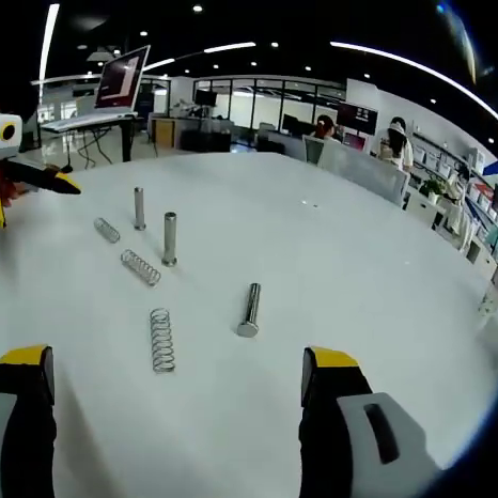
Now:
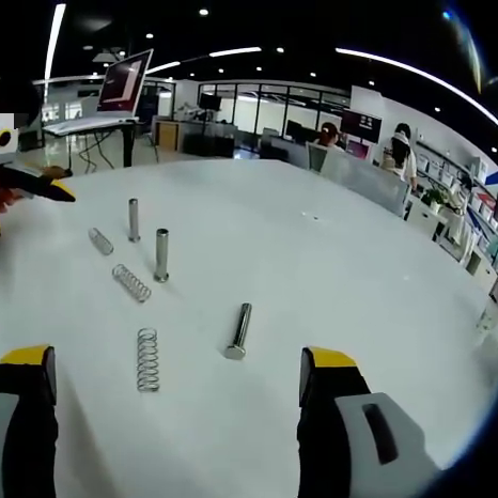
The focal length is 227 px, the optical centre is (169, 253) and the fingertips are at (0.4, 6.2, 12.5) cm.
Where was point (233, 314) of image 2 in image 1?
[243, 294]
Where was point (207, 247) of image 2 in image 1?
[212, 233]
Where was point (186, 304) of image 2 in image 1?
[196, 286]
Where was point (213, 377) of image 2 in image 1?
[225, 357]
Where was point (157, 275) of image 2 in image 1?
[165, 259]
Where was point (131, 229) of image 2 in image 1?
[137, 217]
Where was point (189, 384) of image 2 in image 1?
[204, 362]
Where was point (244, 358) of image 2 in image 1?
[256, 336]
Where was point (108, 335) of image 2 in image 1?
[119, 318]
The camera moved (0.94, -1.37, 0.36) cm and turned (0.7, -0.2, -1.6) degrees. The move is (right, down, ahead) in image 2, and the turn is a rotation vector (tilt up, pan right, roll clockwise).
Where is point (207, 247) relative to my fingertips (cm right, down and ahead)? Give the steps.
Same point in image 1: (212, 233)
Lens distortion: small
Corrected for the turn = (212, 233) rotated by (-0.7, 0.2, 1.6) degrees = (213, 237)
Parallax in y = 237 - 247 = -10 px
Pixels from centre = 237 - 253 = -16 px
Depth = (focal length × move down - pixels from centre × move ahead) / parallax = (227 × (-1.37) - (-16) × 0.36) / (-10) = (-310.99 - (-5.76)) / (-10) = -305.23 / (-10) = 30.5 cm
Right of the camera ≈ 5.3 cm
Down from the camera ≈ -0.9 cm
Offset = (right, down, depth) - fingertips = (5.3, -0.9, 30.5) - (0.4, 6.2, 12.5) = (4.9, -7.1, 18.0) cm
Would closing now pinch that exact spot? no
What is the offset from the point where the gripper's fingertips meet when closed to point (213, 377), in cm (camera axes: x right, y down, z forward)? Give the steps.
Same point in image 1: (225, 357)
Lens distortion: too large to triangulate
Estimated depth ≈ 15.1 cm
Right of the camera ≈ 3.3 cm
Down from the camera ≈ 9.4 cm
Offset = (right, down, depth) - fingertips = (3.3, 9.4, 15.1) - (0.4, 6.2, 12.5) = (2.9, 3.2, 2.6) cm
Would closing now pinch that exact spot? no
